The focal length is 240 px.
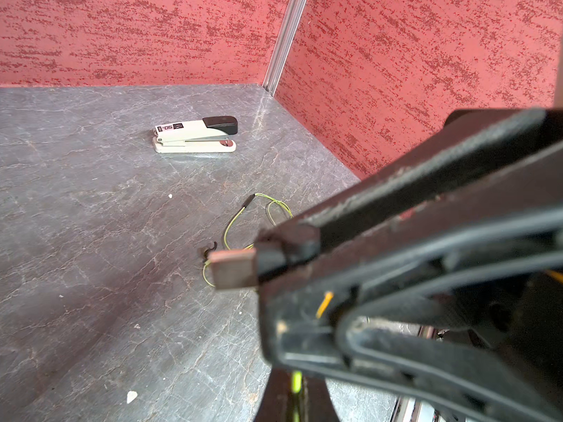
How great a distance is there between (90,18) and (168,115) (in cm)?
17.0

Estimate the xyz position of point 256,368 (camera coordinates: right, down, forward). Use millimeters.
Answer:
(-29, 174, 283)

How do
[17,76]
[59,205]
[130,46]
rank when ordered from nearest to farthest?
[59,205], [17,76], [130,46]

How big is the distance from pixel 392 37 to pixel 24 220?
0.73 m

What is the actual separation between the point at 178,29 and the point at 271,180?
1.184 feet

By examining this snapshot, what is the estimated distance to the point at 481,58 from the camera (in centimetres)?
45.8

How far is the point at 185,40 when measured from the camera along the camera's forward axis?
1.773 feet

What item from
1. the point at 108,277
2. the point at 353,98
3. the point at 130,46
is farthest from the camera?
the point at 353,98

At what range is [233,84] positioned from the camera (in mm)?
684

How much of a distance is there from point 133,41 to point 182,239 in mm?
400

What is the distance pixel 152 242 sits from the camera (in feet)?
1.08

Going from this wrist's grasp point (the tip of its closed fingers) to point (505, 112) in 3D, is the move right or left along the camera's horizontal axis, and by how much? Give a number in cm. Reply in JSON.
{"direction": "right", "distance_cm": 5.0}

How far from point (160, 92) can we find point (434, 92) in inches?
24.41

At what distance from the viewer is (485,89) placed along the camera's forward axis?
1.538 feet

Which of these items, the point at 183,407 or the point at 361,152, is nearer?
the point at 183,407

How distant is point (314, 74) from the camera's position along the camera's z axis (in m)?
0.71

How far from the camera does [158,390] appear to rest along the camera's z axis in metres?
0.24

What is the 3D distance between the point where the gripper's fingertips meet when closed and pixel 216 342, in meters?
0.23

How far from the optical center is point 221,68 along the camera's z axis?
25.73 inches

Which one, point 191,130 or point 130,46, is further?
point 130,46

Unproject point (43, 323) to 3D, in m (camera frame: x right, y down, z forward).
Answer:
(-0.228, 0.102, 0.244)

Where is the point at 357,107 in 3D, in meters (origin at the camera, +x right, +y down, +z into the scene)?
(0.217, -0.275, 0.659)

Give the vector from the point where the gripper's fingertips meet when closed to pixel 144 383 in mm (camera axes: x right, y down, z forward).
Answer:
(-140, 109, 147)

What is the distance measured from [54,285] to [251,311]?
0.21 metres

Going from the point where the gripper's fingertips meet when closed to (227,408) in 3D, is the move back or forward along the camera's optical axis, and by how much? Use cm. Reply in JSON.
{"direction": "forward", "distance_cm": 15.7}

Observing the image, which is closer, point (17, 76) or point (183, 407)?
point (183, 407)

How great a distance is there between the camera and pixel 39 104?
1.297 feet
